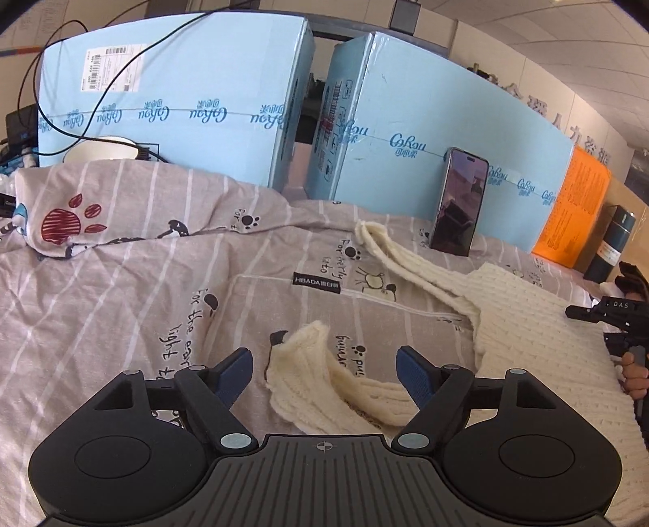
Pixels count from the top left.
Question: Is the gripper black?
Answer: Yes, it's mostly black.

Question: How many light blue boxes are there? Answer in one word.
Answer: Two

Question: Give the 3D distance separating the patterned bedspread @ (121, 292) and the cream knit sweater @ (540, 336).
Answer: About 40.6 cm, straight-line.

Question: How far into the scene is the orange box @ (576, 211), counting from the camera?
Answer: Its depth is about 52.1 cm.

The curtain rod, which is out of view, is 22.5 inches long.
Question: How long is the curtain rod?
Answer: The curtain rod is 22.5 inches long.

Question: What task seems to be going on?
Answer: The gripper seems to be about to handle or fold the cream knitted garment on the printed fabric.

